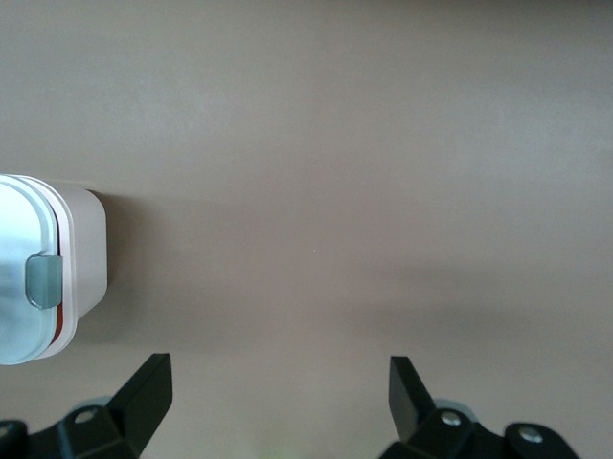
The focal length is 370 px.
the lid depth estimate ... 43.2 cm
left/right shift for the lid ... 31.4 cm left
